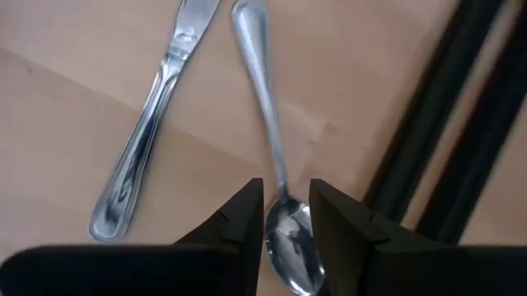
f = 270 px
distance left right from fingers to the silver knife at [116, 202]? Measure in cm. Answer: left 9.3
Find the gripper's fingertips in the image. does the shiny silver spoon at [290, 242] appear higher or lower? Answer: lower
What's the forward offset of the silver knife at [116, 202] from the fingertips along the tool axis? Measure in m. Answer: 0.034
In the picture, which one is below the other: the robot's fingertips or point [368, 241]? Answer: point [368, 241]
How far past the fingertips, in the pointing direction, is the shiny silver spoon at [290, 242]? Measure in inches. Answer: 1.8
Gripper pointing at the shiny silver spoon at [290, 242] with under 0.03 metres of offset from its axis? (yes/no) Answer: no
